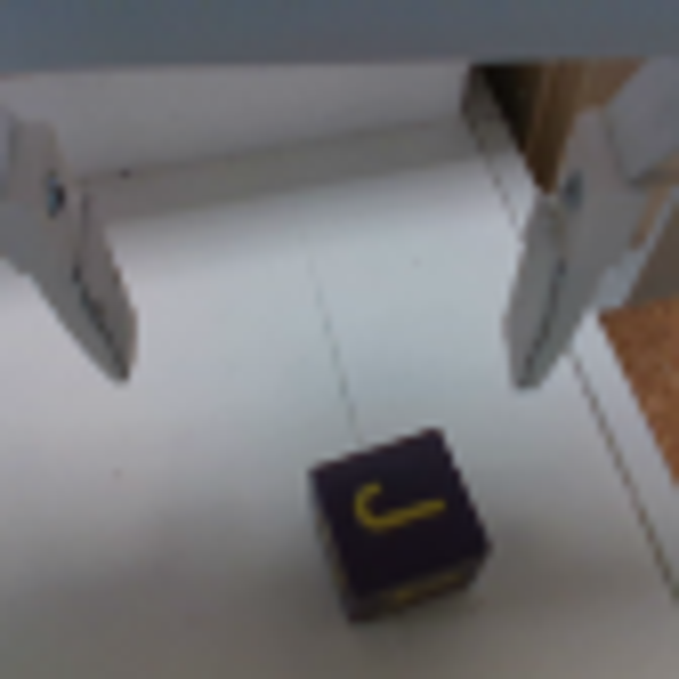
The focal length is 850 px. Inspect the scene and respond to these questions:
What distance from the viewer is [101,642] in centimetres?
22.1

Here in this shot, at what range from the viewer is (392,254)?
285 mm

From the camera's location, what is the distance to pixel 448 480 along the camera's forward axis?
20.7 cm

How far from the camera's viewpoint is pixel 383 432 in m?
0.251

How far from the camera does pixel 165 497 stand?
241mm

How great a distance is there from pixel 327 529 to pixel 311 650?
0.125 feet

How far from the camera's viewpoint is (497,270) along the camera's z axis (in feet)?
0.922

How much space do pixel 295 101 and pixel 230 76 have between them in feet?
0.084

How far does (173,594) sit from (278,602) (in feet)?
0.092

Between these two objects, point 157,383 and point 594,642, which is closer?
point 594,642

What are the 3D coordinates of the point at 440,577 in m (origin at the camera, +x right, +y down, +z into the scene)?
(0.022, 0.057, 0.203)

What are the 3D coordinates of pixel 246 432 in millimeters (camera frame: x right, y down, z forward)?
(-30, 27, 251)

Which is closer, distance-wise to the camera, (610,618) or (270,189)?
(610,618)

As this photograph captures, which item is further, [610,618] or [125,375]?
[610,618]

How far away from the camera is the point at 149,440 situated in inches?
9.81

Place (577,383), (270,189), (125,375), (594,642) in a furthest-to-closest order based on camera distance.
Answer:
(270,189)
(577,383)
(594,642)
(125,375)

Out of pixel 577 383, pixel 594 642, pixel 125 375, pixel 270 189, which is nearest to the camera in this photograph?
pixel 125 375

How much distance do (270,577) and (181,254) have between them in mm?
114

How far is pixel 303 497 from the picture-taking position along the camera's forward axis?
0.240 metres

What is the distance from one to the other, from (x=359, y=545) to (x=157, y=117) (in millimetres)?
168

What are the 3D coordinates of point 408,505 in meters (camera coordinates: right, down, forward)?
(0.015, 0.040, 0.204)

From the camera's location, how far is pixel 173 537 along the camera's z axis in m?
0.235

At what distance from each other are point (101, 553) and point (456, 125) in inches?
7.63
